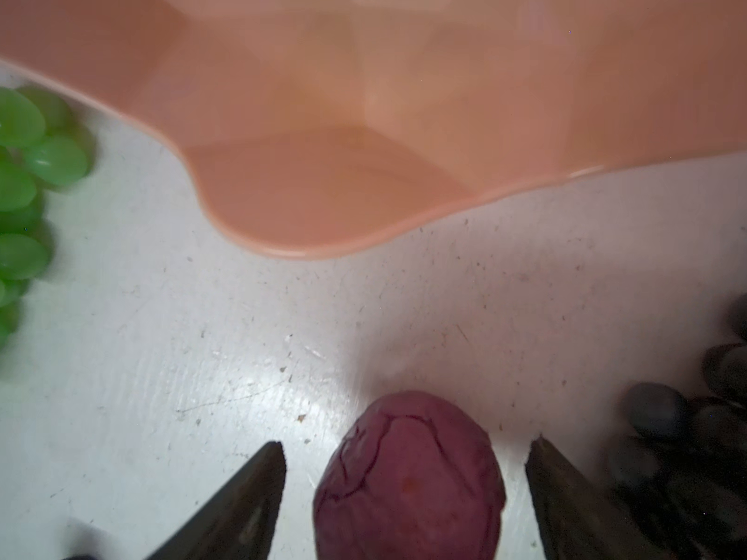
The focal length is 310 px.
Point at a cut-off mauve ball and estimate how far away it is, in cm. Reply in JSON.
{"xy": [410, 493], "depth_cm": 7.9}
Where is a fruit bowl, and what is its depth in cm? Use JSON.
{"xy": [345, 119], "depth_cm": 9.7}
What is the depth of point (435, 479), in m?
0.081
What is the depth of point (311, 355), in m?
0.130
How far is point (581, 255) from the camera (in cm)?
11.6
